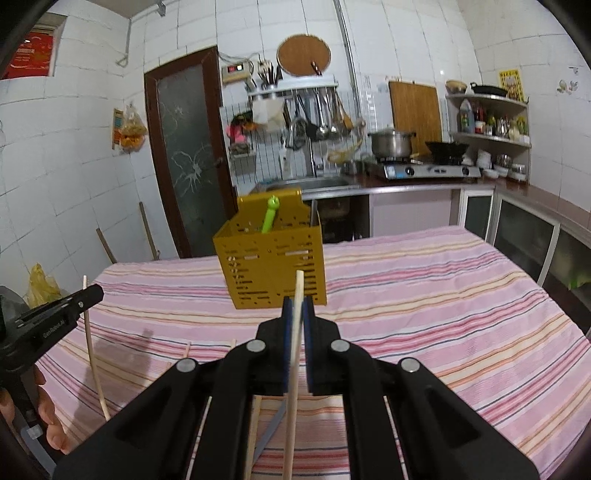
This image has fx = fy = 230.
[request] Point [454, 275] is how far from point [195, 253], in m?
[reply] roughly 1.910 meters
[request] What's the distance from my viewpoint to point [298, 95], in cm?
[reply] roughly 127.4 centimeters
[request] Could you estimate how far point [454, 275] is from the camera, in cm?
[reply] roughly 33.6 centimeters
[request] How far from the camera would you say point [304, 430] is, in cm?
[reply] roughly 16.5 centimeters
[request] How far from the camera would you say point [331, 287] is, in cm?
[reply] roughly 37.8 centimeters
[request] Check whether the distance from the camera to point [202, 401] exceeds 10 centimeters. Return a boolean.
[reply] false
